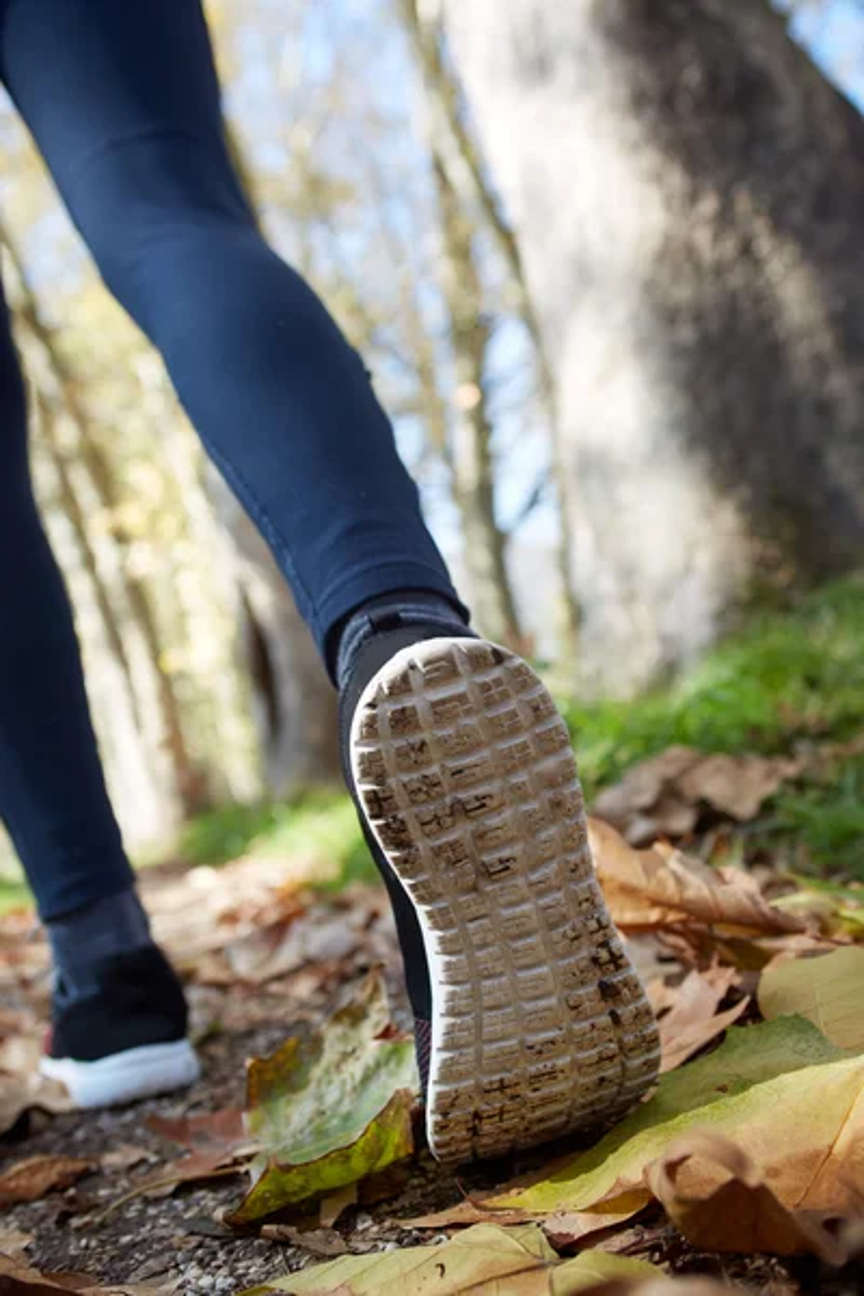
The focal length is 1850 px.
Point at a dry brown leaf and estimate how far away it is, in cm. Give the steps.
Position in the image: (677, 891)
Edges: (595, 862), (804, 929)
Span in the image = sqrt((804 - 595)**2 + (929 - 862)**2) = 219 px
Physical span ~ 12.8 cm
Depth = focal length * physical span / span in the image = 1850 * 12.8 / 219 = 108.1 cm
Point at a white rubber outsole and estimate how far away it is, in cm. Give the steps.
Position in the image: (502, 901)
Edges: (437, 642), (558, 1135)
Span in the image = sqrt((558 - 437)**2 + (1135 - 642)**2) = 508 px
Physical span ~ 24.5 cm
Depth = focal length * physical span / span in the image = 1850 * 24.5 / 508 = 89.2 cm
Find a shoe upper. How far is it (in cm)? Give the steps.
Position in the image: (119, 1009)
Edges: (46, 1048), (178, 979)
Span in the image = sqrt((178 - 46)**2 + (1048 - 979)**2) = 149 px
Physical span ~ 9.9 cm
Depth = focal length * physical span / span in the image = 1850 * 9.9 / 149 = 122.9 cm
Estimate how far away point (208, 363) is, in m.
1.020
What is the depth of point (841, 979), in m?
0.955
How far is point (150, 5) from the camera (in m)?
1.117
